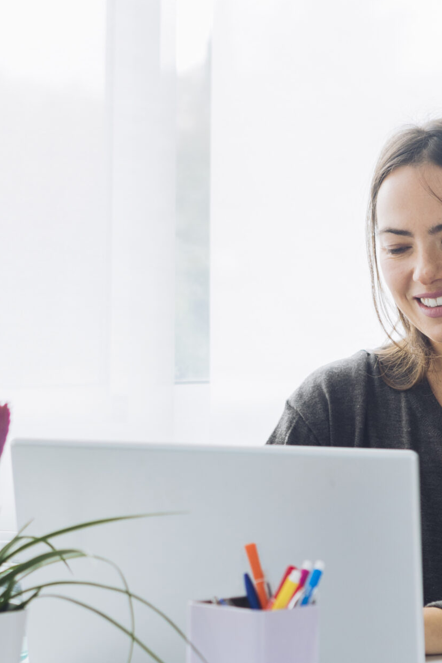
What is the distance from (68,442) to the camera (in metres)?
1.01

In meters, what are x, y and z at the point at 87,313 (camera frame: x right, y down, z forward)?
(-0.20, -0.03, 1.89)

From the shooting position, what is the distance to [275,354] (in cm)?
207

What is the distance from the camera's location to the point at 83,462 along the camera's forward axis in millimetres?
1012

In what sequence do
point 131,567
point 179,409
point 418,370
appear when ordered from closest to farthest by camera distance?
1. point 131,567
2. point 418,370
3. point 179,409

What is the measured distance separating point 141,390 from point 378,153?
0.57 m

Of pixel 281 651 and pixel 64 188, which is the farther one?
pixel 64 188

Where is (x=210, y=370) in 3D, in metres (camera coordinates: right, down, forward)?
(-0.02, 0.06, 2.01)

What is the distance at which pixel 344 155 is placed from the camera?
7.10 ft

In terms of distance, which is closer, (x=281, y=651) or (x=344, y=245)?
(x=281, y=651)

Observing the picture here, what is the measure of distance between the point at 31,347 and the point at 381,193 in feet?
1.75

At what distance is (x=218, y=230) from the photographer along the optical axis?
202 cm

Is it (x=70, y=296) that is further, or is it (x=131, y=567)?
(x=70, y=296)

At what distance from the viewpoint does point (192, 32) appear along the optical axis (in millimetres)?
2040

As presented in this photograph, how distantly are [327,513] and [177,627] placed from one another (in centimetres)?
14

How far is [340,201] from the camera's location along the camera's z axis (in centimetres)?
215

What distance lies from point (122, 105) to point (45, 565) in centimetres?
105

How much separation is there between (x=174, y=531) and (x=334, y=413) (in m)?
0.74

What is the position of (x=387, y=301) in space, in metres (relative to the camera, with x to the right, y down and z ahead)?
(0.25, -0.04, 1.94)

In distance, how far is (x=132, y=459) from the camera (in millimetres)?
1002

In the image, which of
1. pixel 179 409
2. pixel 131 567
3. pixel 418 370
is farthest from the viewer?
pixel 179 409

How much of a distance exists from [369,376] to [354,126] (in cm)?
61

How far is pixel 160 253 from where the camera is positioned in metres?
1.97
